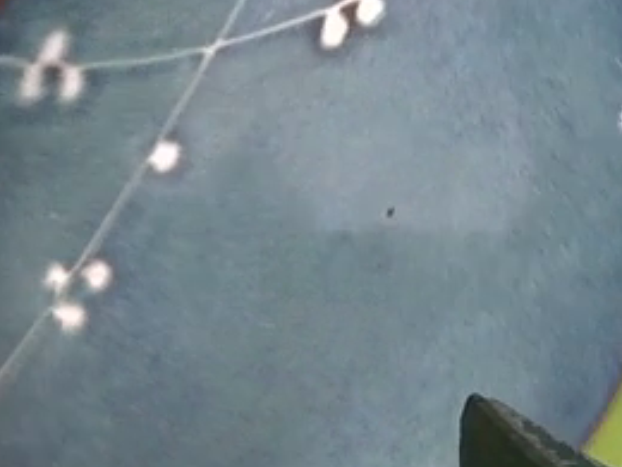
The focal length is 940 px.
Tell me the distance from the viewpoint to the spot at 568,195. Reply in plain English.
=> Roughly 27 centimeters.
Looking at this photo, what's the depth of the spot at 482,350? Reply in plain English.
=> Somewhere near 27 centimeters.
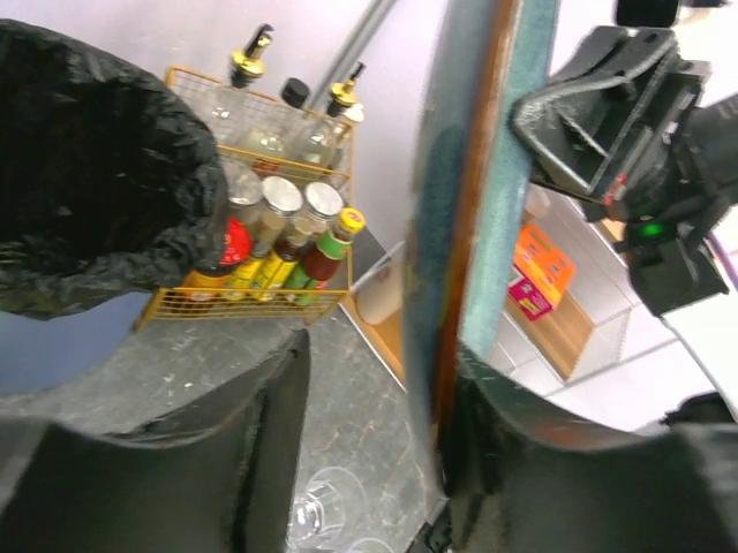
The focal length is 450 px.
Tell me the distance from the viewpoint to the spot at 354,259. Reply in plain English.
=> Roughly 87 centimeters.
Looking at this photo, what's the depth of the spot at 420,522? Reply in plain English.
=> Somewhere near 65 centimeters.
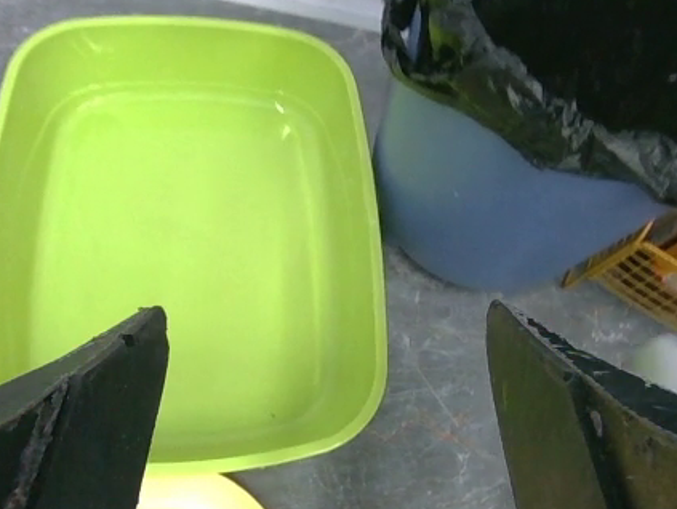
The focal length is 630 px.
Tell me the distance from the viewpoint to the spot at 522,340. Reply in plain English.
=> Roughly 12 centimeters.
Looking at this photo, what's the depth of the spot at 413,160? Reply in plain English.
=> Somewhere near 44 centimeters.
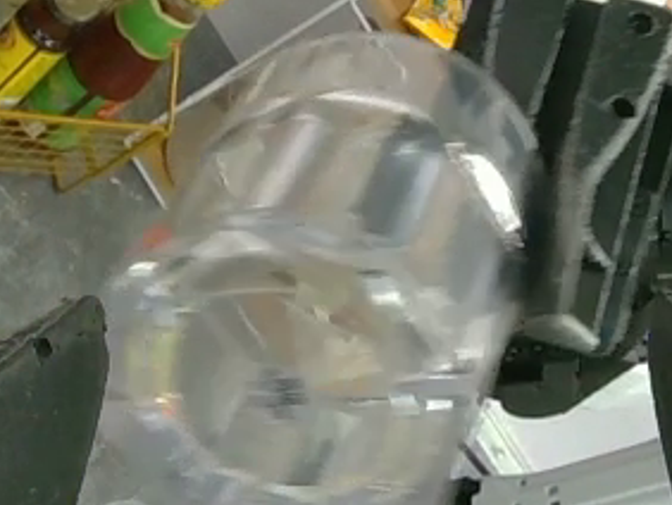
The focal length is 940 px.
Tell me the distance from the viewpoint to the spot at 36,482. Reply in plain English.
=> Roughly 12 centimeters.
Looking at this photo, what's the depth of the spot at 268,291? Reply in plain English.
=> Somewhere near 15 centimeters.
